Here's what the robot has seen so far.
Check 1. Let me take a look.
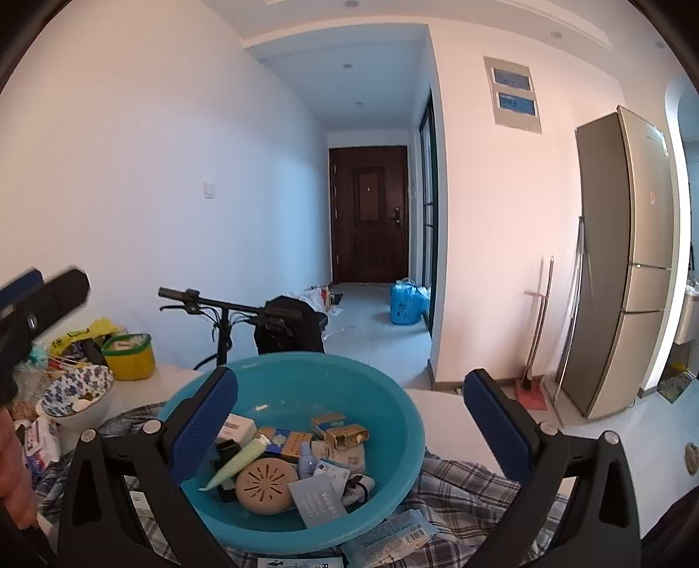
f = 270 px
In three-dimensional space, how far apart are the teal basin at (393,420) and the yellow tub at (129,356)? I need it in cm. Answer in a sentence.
Measured in 3D, the distance from the teal basin at (393,420) to the yellow tub at (129,356) is 59 centimeters.

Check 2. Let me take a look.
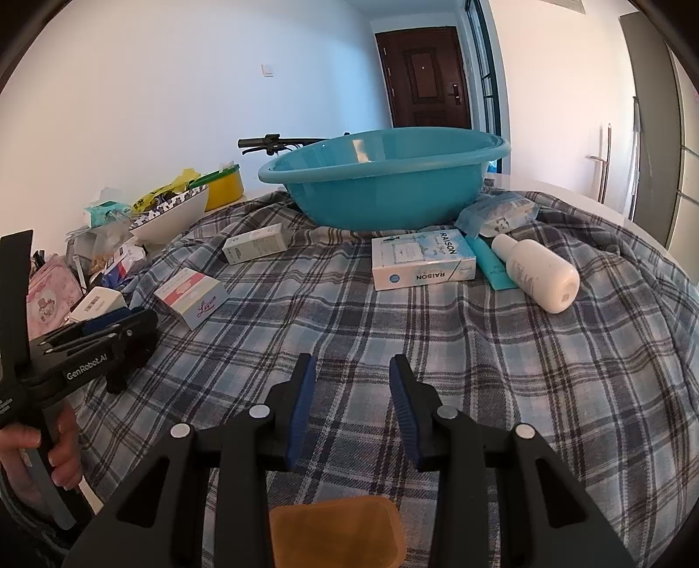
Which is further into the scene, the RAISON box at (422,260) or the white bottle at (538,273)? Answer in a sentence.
Of the RAISON box at (422,260) and the white bottle at (538,273), the one farther from the camera is the RAISON box.

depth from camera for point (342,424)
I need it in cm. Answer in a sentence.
The z-distance from the camera to point (342,424) is 14 centimeters.

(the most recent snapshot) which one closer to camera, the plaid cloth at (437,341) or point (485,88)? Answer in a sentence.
Of the plaid cloth at (437,341) and point (485,88), nearest the camera position is the plaid cloth at (437,341).

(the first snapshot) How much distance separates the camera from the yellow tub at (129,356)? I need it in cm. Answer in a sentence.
The camera depth at the yellow tub at (129,356) is 46 centimeters.

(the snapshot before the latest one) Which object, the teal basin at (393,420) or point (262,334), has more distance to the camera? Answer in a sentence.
Between the teal basin at (393,420) and point (262,334), the one lying at greater depth is point (262,334).

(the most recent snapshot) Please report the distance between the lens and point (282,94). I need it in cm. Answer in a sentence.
Point (282,94) has a depth from the camera of 125 centimeters.

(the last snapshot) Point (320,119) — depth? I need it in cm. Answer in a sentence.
The depth of point (320,119) is 169 centimeters.

